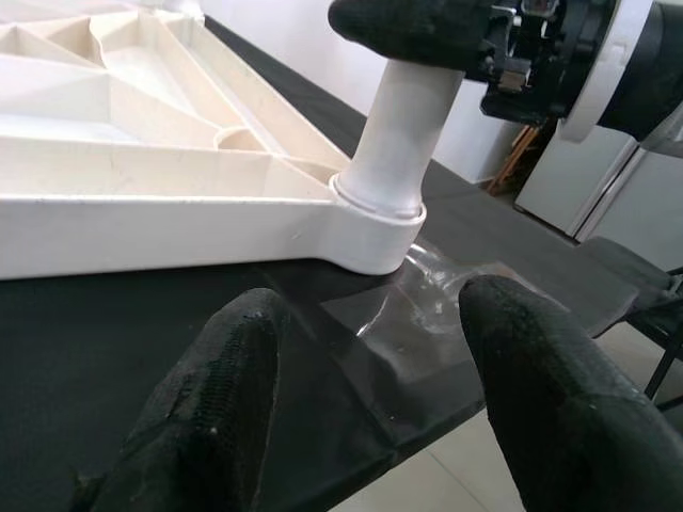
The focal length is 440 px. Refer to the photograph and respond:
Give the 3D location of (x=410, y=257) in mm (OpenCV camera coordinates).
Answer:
(44, 2, 287)

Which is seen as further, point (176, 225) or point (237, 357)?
point (176, 225)

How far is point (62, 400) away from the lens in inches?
5.46

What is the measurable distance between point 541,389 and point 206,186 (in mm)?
203

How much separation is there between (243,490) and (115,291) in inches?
5.56

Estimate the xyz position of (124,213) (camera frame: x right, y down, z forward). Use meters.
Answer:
(-0.087, -0.016, 0.173)

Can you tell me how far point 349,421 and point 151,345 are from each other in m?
0.080

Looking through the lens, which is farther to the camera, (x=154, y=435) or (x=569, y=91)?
(x=569, y=91)

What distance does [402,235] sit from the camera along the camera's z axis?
0.785ft

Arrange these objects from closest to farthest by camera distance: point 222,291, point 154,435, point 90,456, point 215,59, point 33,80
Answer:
point 154,435, point 90,456, point 222,291, point 33,80, point 215,59

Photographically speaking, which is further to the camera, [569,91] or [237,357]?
[569,91]

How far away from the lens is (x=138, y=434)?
0.061 meters

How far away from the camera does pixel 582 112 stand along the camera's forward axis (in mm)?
176

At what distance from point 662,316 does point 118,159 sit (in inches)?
47.44

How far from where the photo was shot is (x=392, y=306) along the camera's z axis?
0.773 feet

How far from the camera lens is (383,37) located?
17.8 centimetres

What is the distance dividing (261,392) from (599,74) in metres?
0.169

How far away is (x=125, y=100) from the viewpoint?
0.288 meters

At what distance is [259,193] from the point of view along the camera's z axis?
25.2 centimetres

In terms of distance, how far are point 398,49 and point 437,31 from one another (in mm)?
18

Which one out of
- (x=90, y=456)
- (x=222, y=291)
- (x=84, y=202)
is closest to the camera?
(x=90, y=456)

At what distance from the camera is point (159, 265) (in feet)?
0.634

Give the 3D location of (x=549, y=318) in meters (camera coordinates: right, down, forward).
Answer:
(0.035, 0.011, 0.075)
